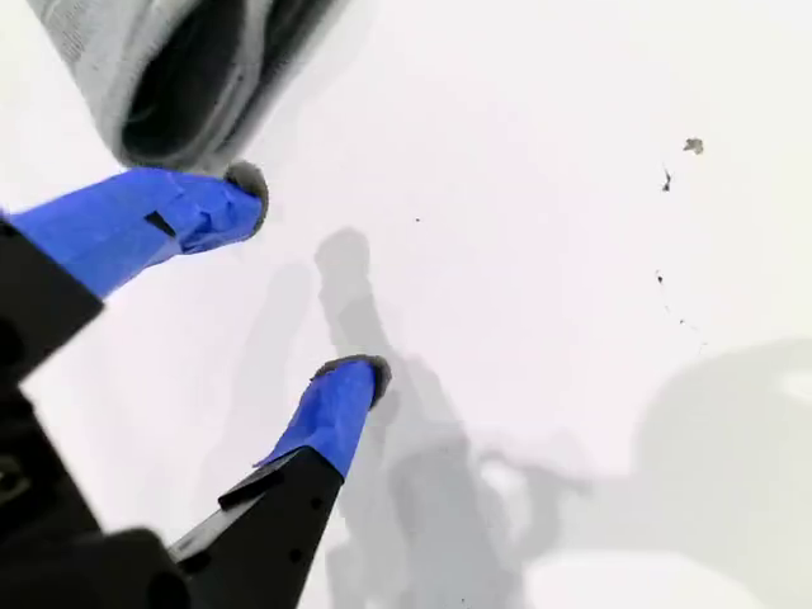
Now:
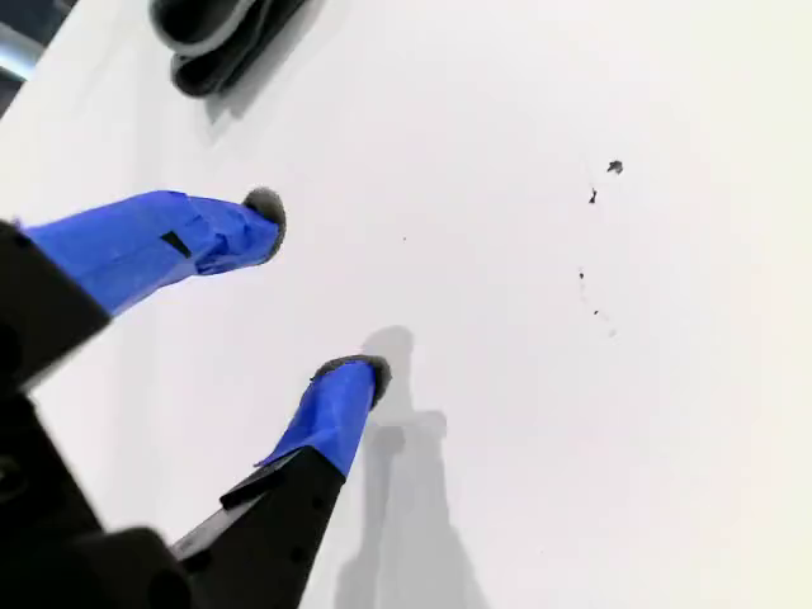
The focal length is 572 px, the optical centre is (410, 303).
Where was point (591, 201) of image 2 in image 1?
[665, 188]
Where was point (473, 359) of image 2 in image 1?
[535, 364]
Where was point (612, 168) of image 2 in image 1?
[689, 146]
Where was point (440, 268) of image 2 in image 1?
[478, 258]
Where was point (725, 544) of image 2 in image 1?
out of view
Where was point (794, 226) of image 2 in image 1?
out of view
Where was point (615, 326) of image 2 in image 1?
[703, 337]
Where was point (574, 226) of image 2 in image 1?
[644, 217]
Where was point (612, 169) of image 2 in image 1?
[689, 148]
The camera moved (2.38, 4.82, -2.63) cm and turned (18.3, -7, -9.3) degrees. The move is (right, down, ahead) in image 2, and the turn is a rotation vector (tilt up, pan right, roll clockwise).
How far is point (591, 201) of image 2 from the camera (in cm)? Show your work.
Same point in image 1: (665, 188)
Lens distortion: small
With the camera's turn undone = (665, 188) rotated by (-18.3, 7, 9.3) degrees = (755, 422)
Shift in y = 422 − 201 = 221 px
Pixels from centre = 422 − 303 = 119 px
Depth = (focal length × move down − pixels from centre × move ahead) / shift = (572 × 4.82 − 119 × (-2.63)) / 221 = (2757.04 − (-312.97)) / 221 = 3070.01 / 221 = 13.9 cm
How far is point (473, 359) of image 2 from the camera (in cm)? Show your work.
Same point in image 1: (535, 364)
Lens distortion: small
With the camera's turn undone = (535, 364) rotated by (-18.3, 7, 9.3) degrees = (598, 597)
Shift in y = 597 − 359 = 238 px
Pixels from centre = 597 − 303 = 294 px
Depth = (focal length × move down − pixels from centre × move ahead) / shift = (572 × 4.82 − 294 × (-2.63)) / 238 = (2757.04 − (-773.22)) / 238 = 3530.26 / 238 = 14.8 cm
